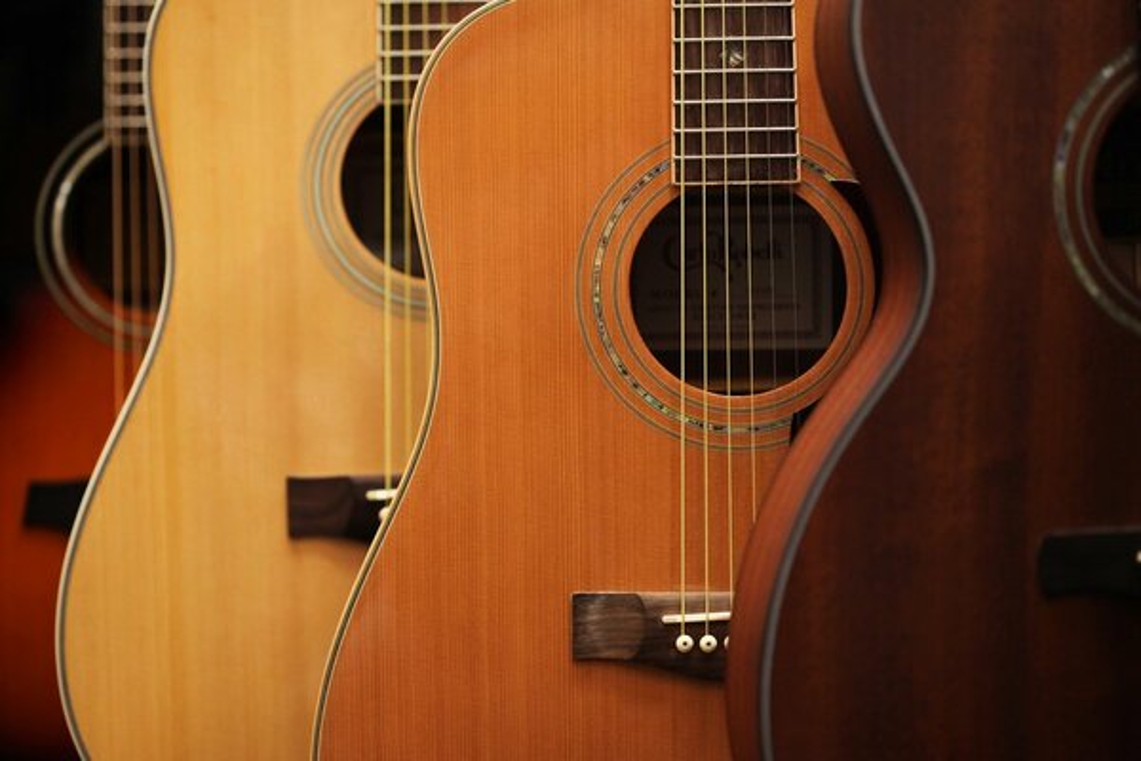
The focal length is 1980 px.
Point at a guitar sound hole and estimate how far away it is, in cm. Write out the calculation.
Location: (767, 293)
Edge pixels: (632, 305), (843, 273)
Size in the image = √((843 − 632)² + (305 − 273)²) = 213 px
Physical size ≈ 10.1 cm
Distance = focal length × physical size / size in the image = 1980 × 10.1 / 213 = 93.9 cm
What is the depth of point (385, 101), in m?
0.980
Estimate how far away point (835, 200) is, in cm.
90.4
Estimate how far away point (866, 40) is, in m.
0.807
